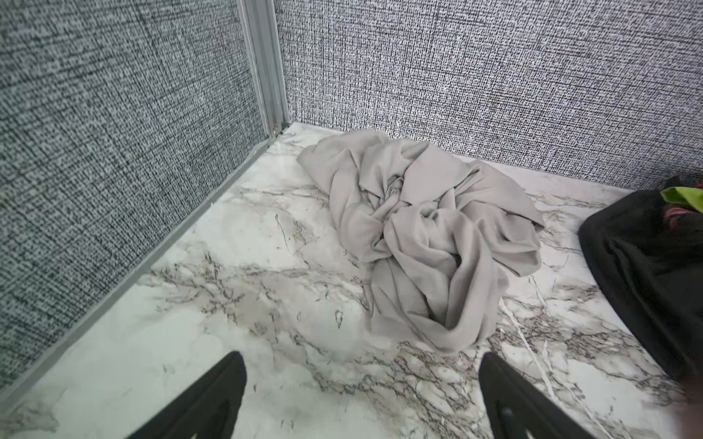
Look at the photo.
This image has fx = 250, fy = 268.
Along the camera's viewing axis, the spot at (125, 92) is 27.2 cm out.
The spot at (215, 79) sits 38.5 cm from the camera.
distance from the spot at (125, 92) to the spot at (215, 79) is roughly 14.0 cm
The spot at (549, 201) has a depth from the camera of 38.2 cm.
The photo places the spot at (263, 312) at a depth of 23.6 cm.
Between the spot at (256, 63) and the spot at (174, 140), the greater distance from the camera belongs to the spot at (256, 63).
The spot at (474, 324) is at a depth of 19.5 cm.
